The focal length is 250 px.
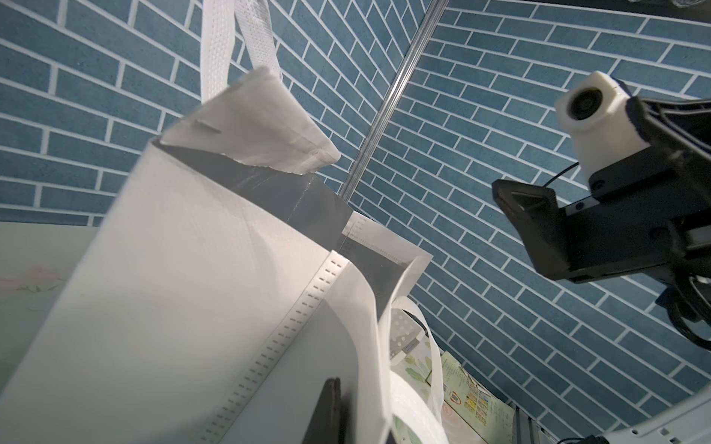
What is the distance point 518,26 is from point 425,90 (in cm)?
26.4

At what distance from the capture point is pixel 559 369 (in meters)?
0.611

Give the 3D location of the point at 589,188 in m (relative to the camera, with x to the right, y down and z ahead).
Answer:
(0.177, -0.023, 0.199)

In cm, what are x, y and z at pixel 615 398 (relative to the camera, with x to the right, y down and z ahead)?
(57.9, 36.7, 55.6)

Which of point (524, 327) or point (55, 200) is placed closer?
point (55, 200)

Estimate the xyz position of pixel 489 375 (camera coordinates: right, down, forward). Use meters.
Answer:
(0.369, 0.399, 0.686)

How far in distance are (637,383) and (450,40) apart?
0.940 m

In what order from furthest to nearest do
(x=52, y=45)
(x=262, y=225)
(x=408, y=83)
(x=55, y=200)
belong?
(x=408, y=83), (x=55, y=200), (x=52, y=45), (x=262, y=225)

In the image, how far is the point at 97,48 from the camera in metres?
0.353

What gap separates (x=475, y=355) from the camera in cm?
70.8

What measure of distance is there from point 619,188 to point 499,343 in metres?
0.636

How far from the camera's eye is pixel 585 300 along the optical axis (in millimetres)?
597

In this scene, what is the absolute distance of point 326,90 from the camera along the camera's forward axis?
27.04 inches

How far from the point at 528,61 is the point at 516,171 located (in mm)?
270

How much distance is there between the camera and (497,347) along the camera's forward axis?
2.238 feet

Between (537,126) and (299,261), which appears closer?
(299,261)

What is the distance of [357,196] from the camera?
3.150 feet

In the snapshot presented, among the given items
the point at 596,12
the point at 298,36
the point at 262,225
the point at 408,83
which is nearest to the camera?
the point at 262,225

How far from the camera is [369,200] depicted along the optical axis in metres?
0.927

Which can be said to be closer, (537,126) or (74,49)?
(74,49)

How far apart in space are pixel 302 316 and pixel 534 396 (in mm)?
801

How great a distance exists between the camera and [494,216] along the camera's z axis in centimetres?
71.5

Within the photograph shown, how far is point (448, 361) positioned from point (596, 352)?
325 mm
